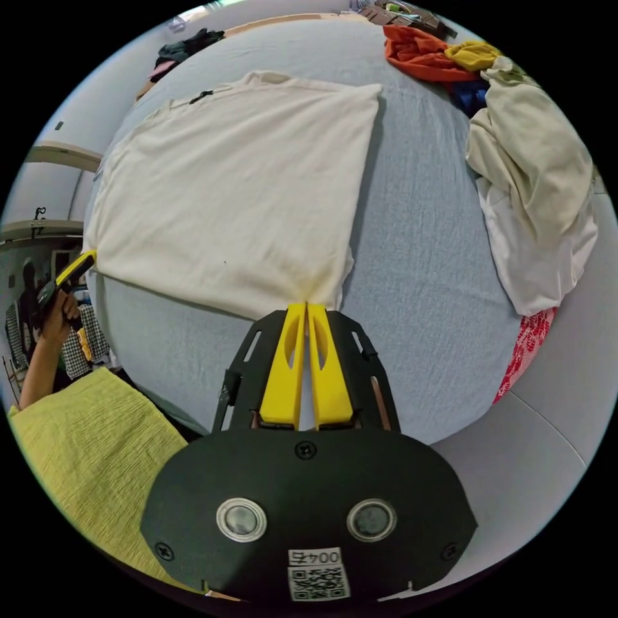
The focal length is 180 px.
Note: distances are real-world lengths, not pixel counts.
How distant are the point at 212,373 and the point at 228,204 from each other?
283mm

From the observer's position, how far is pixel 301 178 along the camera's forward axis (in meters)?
0.202

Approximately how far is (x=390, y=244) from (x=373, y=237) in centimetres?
2.6

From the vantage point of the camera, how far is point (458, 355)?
240 mm

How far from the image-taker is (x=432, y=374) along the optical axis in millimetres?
250

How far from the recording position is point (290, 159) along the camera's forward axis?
19.9cm

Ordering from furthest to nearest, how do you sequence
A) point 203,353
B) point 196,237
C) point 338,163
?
point 203,353 → point 196,237 → point 338,163

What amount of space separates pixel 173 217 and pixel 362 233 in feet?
1.023

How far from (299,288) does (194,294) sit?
16.6cm

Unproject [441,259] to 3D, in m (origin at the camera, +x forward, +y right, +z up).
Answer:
(0.217, 0.193, 0.081)

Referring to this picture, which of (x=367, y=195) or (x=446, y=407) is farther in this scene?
(x=446, y=407)

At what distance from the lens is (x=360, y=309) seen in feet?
0.800

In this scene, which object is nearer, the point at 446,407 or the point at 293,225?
the point at 293,225

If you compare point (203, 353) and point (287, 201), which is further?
point (203, 353)

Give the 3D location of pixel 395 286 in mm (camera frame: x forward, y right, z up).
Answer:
(233, 119, 40)

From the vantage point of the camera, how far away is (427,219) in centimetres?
20.8

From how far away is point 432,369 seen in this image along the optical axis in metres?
0.249

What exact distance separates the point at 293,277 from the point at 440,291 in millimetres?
216

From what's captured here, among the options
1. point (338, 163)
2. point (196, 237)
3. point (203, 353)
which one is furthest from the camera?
point (203, 353)

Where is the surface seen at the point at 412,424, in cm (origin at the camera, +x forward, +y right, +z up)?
(27.2, 19.6, -20.9)

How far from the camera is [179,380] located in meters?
0.306

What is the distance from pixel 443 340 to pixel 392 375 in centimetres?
10.0

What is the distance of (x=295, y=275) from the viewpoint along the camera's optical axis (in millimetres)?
224
